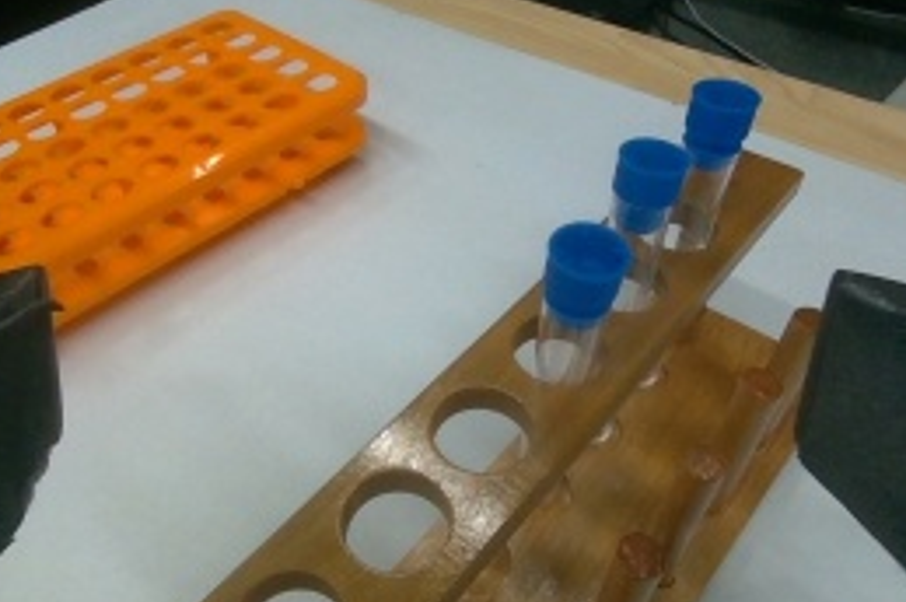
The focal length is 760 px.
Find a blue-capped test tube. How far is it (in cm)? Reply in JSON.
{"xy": [722, 99], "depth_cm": 18.8}
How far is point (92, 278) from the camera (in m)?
0.317
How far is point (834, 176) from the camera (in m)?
0.353
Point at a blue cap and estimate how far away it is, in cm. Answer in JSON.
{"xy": [589, 257], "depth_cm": 15.5}
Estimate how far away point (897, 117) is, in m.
0.417
